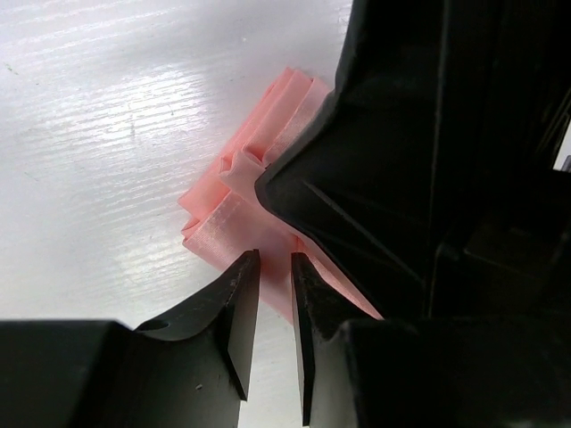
farther object (the surface at <255, 353> | the surface at <45, 119>): The surface at <255, 353>.
d(the surface at <63, 296>, the surface at <400, 127>): 17.6 cm.
closest between the surface at <346, 263> and the surface at <177, 197>: The surface at <346, 263>.
farther of the surface at <337, 124> and the surface at <63, 296>: The surface at <63, 296>.
depth of the surface at <400, 127>: 6.3 cm.
the surface at <346, 263> / the surface at <337, 124> distance: 4.5 cm.
3D distance between the surface at <177, 197> and the surface at <255, 353>: 9.6 cm.
